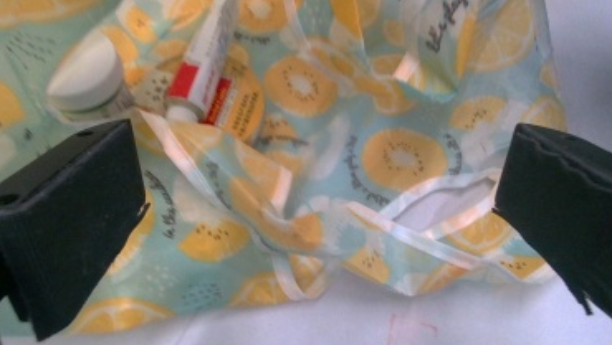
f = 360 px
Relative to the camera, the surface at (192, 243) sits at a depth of 6.4 inches.
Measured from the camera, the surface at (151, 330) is 6.5 inches away.
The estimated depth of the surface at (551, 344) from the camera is 7.4 inches.
